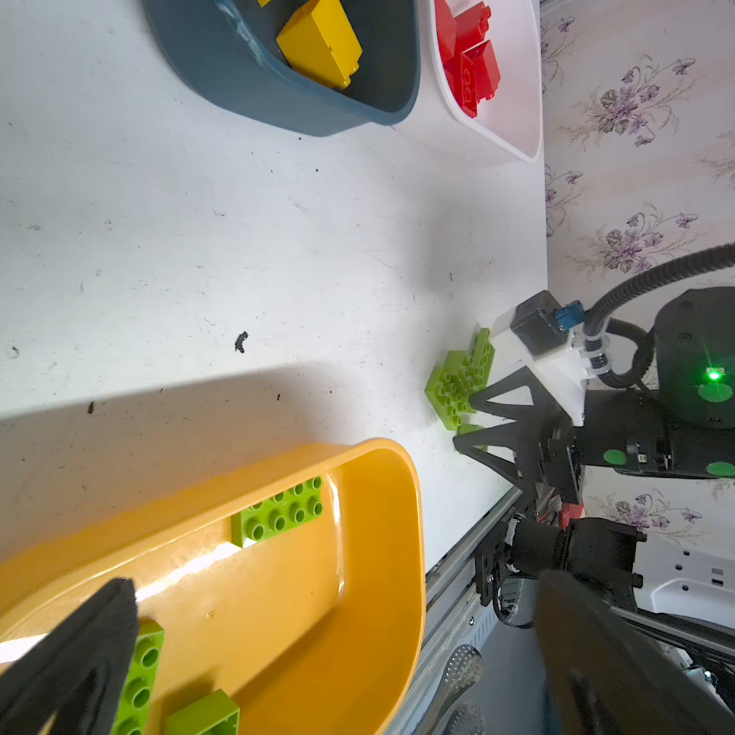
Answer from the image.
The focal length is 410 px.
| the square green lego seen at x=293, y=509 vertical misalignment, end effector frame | Down: 10.4 cm. |
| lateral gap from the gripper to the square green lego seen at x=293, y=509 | Left: 3.0 cm. |
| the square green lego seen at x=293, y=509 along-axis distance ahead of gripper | 12.8 cm. |
